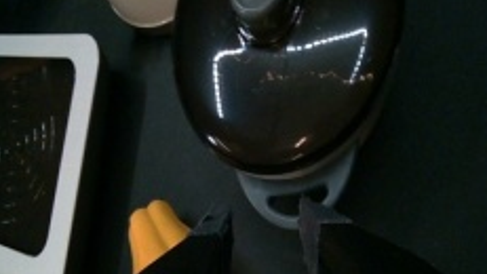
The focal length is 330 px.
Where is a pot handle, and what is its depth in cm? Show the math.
Pixel: (264, 194)
Edges: (253, 204), (346, 182)
Span in the image = √((346 - 253)² + (204 - 182)²) = 96 px
True span ≈ 4.5 cm
Depth = focal length × true span / span in the image = 330 × 4.5 / 96 = 15.5 cm
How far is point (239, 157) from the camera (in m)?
0.15
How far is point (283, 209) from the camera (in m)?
0.16
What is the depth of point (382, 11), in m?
0.14
